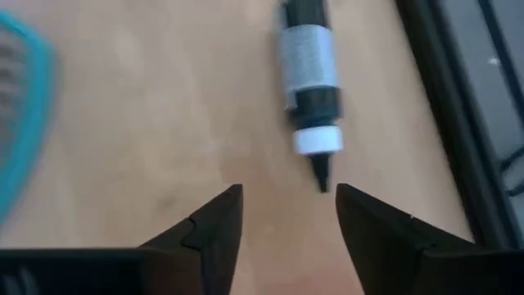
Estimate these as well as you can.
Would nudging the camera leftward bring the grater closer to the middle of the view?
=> yes
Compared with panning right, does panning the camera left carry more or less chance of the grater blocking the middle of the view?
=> more
